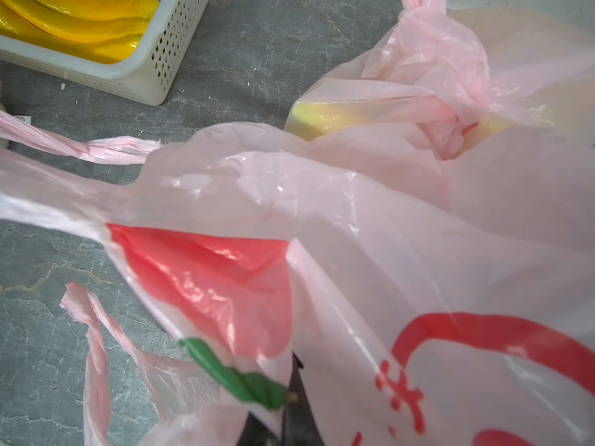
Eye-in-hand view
Query: I need to know which of the point at [87, 275] and the knotted bag @ [482, 77] is farther from the camera.
Result: the point at [87, 275]
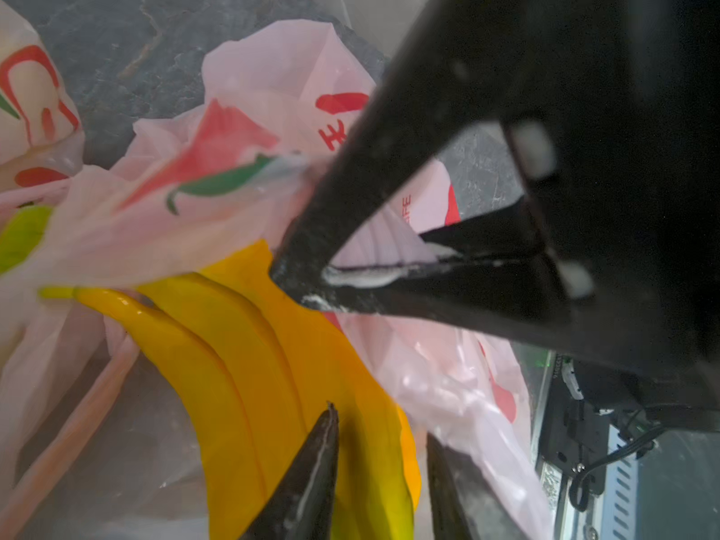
Query: I need to know which of the point at [119, 512] and the point at [94, 86] is farther from the camera.
Result: the point at [94, 86]
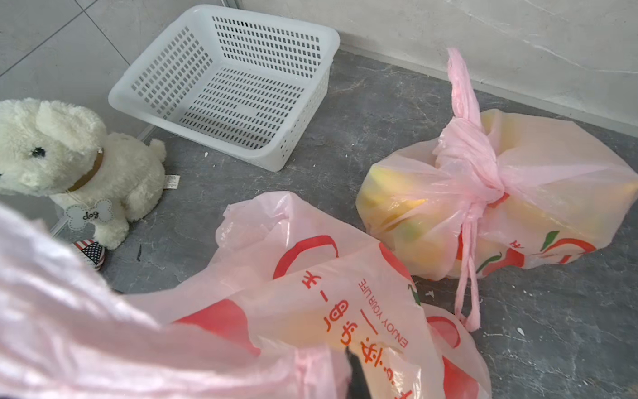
Query: I need to know which of the white basket @ [172, 68] and the plush dog @ [54, 157] is farther from the camera.
Result: the white basket
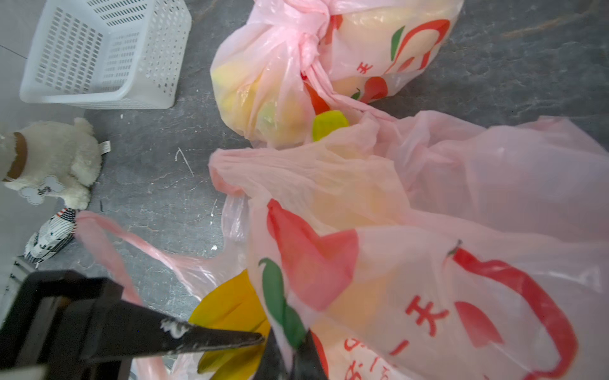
Query: I need to know which of the point at [111, 32] and the point at [69, 168] is farther from the camera.
Result: the point at [111, 32]
